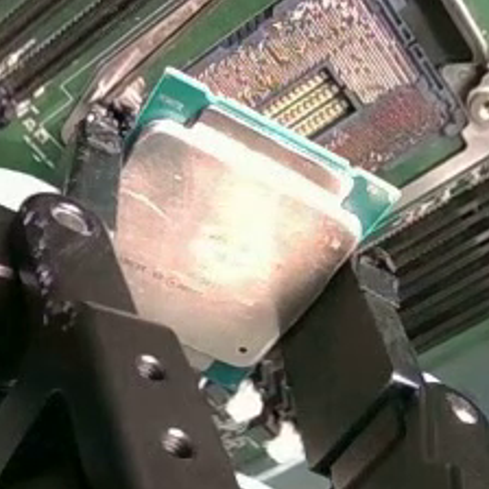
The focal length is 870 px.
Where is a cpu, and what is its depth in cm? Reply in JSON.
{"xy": [234, 221], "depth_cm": 14.5}
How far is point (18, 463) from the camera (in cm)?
9.8
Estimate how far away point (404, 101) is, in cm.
20.4
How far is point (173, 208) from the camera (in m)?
0.145
